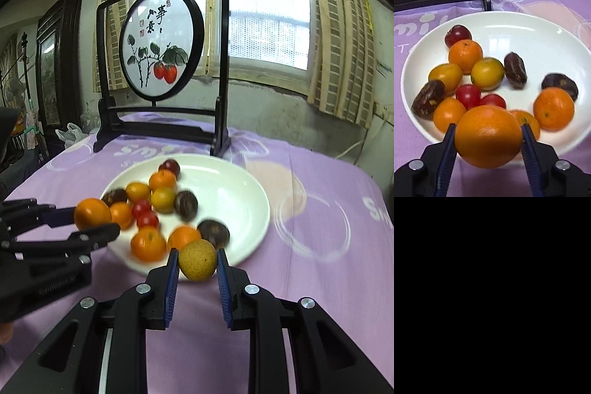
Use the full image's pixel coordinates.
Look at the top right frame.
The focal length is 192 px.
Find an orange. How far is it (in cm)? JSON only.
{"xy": [488, 136], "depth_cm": 9.3}
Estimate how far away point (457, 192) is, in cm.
16.3
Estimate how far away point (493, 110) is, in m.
0.102
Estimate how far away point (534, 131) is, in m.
0.170
